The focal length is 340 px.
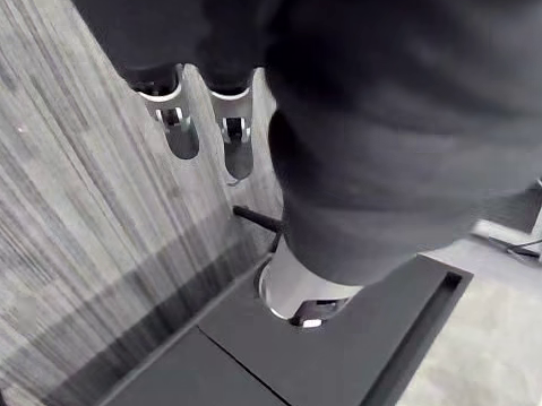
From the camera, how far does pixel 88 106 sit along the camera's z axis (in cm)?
63.7

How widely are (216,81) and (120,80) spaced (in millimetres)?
641

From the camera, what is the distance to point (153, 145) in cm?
74.9

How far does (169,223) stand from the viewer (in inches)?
33.05

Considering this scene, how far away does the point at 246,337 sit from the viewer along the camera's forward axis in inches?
23.72

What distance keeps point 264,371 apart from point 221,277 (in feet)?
1.70

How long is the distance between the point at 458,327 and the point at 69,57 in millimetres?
784

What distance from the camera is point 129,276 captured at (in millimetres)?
804

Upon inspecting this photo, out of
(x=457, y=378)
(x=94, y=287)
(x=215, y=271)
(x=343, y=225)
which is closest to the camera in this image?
(x=343, y=225)

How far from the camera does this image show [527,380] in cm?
46.0

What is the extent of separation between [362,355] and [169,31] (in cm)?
56.5

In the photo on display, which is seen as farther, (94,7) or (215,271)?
(215,271)

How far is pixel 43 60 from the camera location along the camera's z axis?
0.57 meters

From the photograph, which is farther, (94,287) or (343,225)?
(94,287)

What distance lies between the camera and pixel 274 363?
55.3cm

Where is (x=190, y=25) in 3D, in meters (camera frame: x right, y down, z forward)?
(-0.016, -0.036, 0.073)

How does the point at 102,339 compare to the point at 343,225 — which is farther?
the point at 102,339

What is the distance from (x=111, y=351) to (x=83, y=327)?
11.7 centimetres

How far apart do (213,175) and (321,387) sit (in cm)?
56.9

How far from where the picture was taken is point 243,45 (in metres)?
0.07

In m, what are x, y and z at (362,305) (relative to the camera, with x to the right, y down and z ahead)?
(0.167, 0.188, 0.607)

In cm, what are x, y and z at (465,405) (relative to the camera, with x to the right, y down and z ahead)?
(26.8, 27.9, 45.1)

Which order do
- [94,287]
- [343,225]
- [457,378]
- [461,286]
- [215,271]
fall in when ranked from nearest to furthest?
[343,225]
[457,378]
[461,286]
[94,287]
[215,271]
